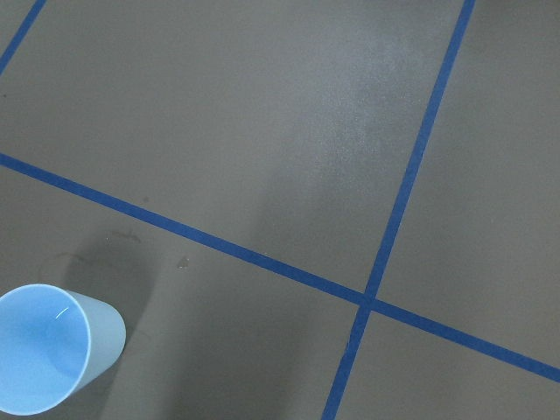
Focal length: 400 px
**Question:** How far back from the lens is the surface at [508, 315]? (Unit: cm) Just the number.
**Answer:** 32.5

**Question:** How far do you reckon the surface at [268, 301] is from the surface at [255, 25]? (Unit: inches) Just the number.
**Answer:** 10.2

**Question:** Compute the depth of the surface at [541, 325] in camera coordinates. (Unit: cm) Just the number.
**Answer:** 32.3

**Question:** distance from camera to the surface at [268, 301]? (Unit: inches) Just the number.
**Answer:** 13.0

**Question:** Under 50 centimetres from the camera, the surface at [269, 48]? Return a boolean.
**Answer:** true

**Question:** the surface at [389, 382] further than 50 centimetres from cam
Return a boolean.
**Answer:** false

